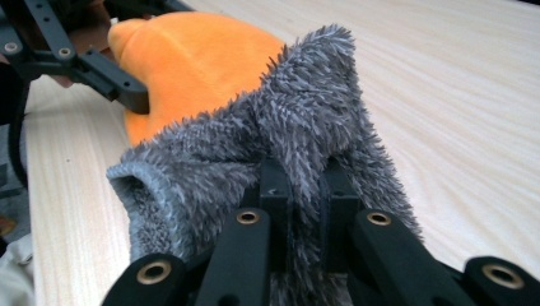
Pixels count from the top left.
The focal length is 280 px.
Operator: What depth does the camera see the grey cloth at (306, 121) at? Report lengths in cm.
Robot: 8.4
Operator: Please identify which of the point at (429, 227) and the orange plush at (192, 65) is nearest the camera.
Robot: orange plush at (192, 65)
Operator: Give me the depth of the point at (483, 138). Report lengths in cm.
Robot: 21.6
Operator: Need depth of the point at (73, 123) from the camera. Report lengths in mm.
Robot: 279
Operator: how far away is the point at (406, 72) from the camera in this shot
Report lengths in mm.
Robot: 284
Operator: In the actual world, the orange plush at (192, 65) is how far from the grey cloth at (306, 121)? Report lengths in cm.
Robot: 6.3
